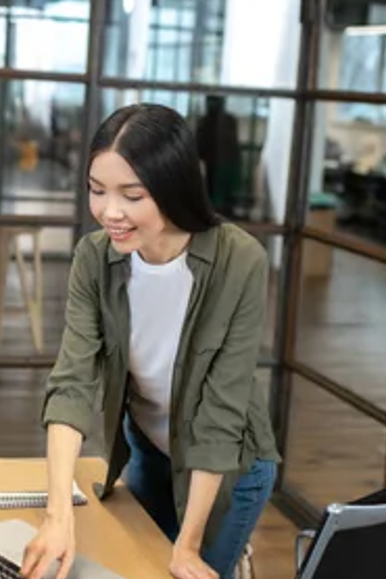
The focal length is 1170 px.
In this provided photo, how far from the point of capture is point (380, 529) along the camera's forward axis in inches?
81.4

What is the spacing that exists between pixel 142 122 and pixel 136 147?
52 millimetres

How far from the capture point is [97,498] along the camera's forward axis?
2397 millimetres

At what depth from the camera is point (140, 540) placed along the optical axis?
2183mm

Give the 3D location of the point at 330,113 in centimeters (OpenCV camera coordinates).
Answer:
(51, -66, 441)

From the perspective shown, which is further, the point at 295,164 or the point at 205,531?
the point at 295,164

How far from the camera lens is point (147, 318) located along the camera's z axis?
7.38 ft

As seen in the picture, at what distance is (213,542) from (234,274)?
1.76ft

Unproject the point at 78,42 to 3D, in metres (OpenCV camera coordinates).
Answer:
(-0.41, -0.88, 4.15)

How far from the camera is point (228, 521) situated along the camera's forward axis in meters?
2.36

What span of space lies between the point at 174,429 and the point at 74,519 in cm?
27

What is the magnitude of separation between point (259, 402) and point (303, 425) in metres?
2.34

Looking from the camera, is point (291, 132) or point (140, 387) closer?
point (140, 387)

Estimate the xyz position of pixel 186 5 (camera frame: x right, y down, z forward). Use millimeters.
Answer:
(-22, -1042, 4277)

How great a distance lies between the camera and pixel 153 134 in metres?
2.02

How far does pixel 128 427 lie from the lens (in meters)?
2.47

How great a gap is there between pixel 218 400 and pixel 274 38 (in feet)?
8.55

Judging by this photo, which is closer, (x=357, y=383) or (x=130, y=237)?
(x=130, y=237)

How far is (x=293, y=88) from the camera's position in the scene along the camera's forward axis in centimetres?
451

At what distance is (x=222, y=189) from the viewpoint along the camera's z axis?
4.54 meters

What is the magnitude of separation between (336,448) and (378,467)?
0.37 metres
